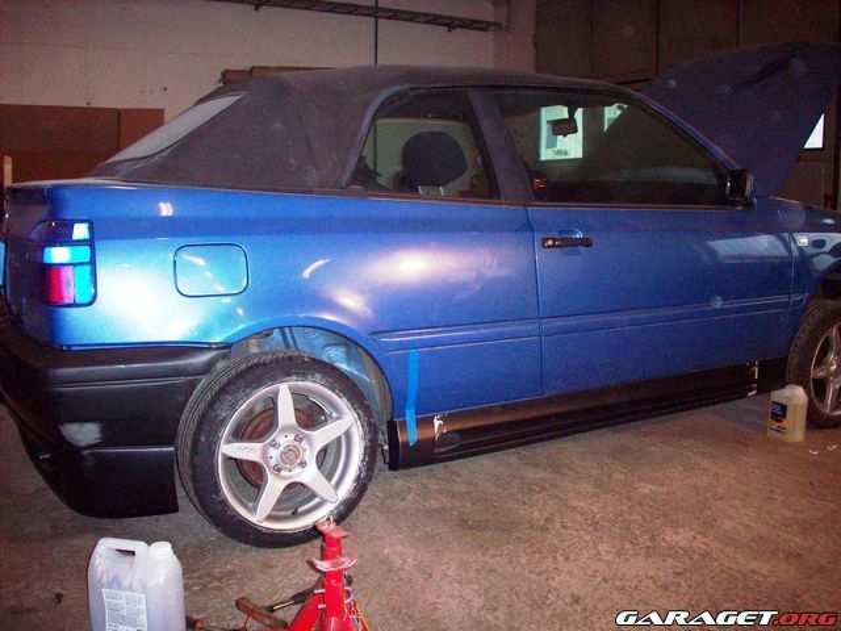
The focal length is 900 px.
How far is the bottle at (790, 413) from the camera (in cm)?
359.8
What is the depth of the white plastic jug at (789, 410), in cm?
359.8
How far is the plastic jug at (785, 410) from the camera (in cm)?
359.8
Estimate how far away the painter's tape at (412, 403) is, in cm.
270.0
